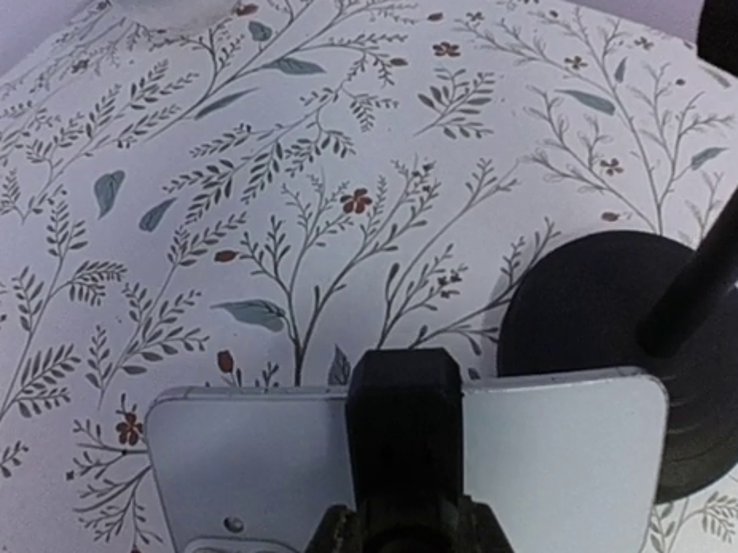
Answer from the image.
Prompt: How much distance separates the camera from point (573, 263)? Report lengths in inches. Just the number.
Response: 7.9

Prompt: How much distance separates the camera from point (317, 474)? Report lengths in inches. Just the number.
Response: 5.3

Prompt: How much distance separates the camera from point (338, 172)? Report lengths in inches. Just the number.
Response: 10.0

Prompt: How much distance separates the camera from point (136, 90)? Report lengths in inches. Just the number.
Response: 12.1

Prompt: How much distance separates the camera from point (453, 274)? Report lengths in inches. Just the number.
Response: 8.7

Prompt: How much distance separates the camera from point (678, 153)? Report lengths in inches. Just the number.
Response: 9.8

